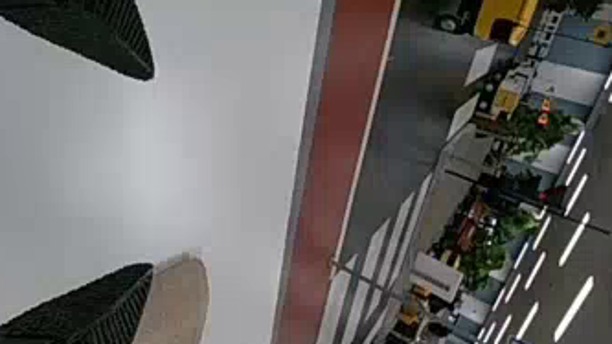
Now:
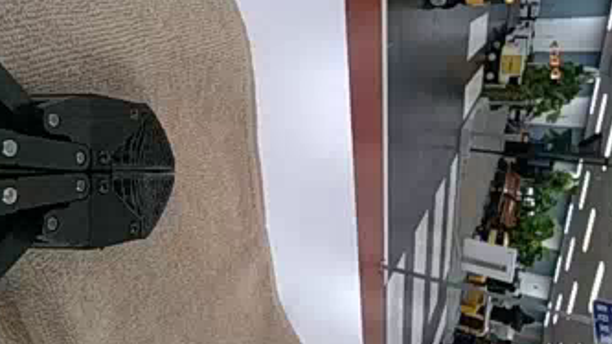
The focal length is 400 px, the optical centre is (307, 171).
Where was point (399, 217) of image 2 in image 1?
[360, 218]
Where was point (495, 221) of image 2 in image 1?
[452, 242]
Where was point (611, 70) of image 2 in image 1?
[595, 128]
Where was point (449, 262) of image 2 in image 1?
[398, 271]
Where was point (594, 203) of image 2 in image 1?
[546, 247]
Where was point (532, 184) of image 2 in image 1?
[496, 216]
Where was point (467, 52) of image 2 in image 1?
[466, 77]
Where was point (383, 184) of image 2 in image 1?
[351, 186]
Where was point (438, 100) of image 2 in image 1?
[425, 118]
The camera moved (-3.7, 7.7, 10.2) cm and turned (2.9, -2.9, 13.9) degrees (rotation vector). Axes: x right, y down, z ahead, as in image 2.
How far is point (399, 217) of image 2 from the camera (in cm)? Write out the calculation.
Same point in image 1: (360, 218)
Lens distortion: small
Without the rotation = (360, 218) rotated by (-2.9, 2.9, -13.9) degrees = (393, 222)
Shift in x = 393 - 399 = -6 px, too small to triangulate
Depth by eye: about 393.0 cm
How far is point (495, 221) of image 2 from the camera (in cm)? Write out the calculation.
Same point in image 1: (452, 242)
Lens distortion: small
Without the rotation = (452, 242) rotated by (-2.9, 2.9, -13.9) degrees = (492, 224)
Shift in x = 492 - 495 = -3 px, too small to triangulate
Depth by eye: about 1045.4 cm
